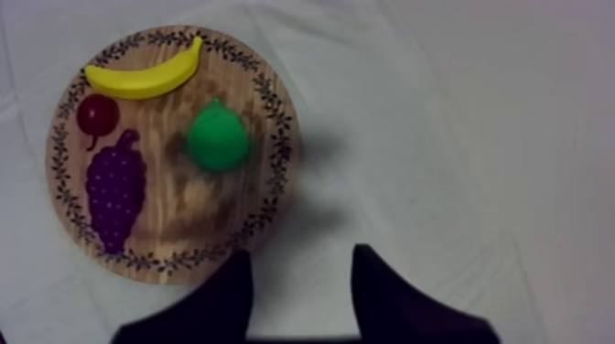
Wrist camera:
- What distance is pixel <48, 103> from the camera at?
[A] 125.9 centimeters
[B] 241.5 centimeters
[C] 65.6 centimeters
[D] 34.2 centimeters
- [D] 34.2 centimeters
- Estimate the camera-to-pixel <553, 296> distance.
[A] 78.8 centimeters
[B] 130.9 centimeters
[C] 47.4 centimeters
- [C] 47.4 centimeters
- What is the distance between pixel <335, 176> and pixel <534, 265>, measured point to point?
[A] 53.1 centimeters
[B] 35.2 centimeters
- [B] 35.2 centimeters
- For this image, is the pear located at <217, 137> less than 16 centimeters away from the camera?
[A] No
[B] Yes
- [A] No
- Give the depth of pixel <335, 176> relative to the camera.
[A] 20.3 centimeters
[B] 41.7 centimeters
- [B] 41.7 centimeters
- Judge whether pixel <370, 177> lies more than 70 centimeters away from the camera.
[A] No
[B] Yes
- [A] No
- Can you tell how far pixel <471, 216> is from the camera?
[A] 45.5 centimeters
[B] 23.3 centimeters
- [A] 45.5 centimeters
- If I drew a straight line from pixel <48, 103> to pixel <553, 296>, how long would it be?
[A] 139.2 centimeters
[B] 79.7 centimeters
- [B] 79.7 centimeters
